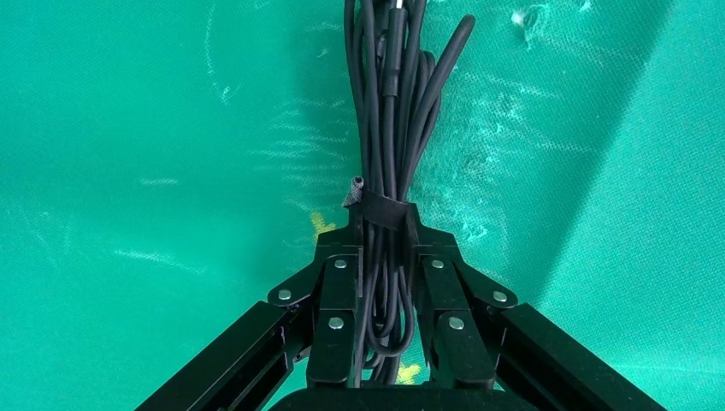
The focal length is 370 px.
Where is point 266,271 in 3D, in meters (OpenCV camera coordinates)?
(-0.055, 0.035, 0.211)

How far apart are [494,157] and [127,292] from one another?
0.224 m

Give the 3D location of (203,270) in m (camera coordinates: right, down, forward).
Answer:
(-0.091, 0.034, 0.212)

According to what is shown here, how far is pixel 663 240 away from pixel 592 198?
46 mm

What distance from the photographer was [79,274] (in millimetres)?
219

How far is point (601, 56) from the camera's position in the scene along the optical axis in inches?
7.04

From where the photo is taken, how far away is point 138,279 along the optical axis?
0.218 metres

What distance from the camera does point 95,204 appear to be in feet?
0.680

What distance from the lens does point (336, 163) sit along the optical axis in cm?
19.5

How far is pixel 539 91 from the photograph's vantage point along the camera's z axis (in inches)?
7.29

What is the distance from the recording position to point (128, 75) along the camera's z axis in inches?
7.61

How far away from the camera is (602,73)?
181 mm

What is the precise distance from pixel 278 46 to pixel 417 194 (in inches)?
4.08

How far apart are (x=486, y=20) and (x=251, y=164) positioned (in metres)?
0.138

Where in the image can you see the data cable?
(388,128)
